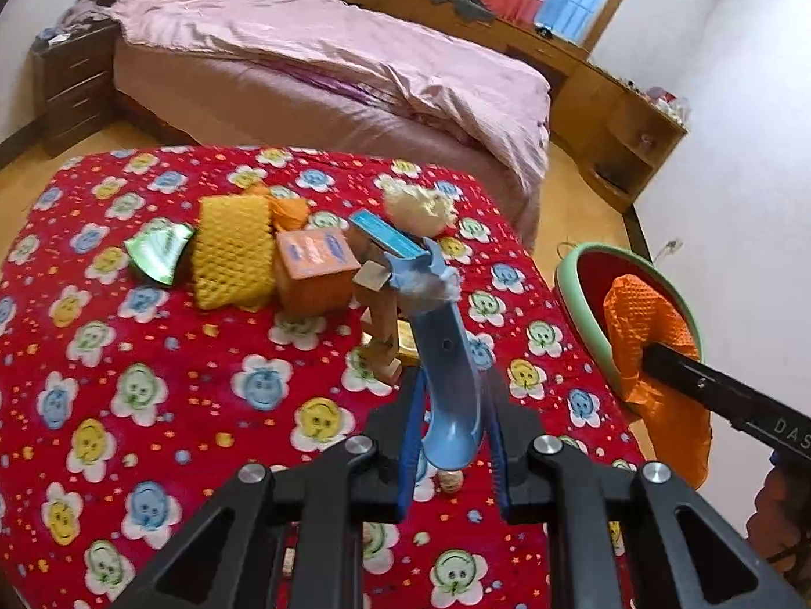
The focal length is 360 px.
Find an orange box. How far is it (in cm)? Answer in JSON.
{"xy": [316, 264], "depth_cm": 21.1}
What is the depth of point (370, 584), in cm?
13.5
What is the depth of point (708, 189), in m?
1.475
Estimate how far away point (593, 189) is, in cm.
248.5
